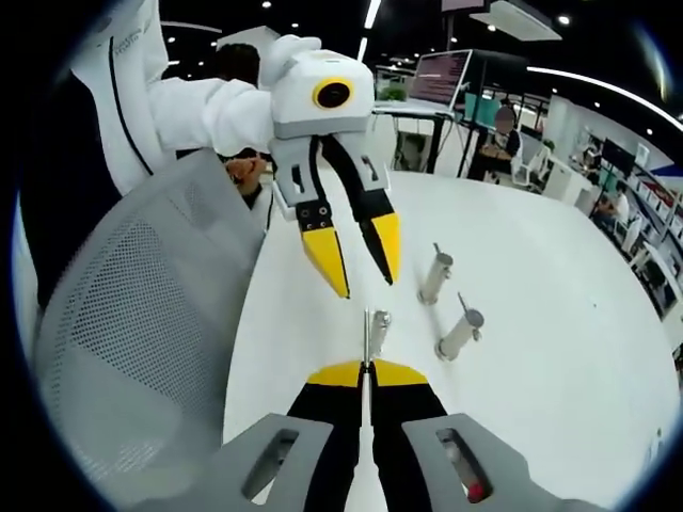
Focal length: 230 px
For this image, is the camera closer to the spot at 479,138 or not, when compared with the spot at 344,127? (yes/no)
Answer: no
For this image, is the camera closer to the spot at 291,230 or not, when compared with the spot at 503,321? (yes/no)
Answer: no
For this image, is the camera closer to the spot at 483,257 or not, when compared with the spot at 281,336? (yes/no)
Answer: no
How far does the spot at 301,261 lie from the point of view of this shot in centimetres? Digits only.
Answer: 29.6
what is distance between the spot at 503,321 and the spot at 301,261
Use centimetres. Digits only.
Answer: 27.4
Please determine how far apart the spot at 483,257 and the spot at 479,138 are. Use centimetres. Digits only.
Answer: 201.8
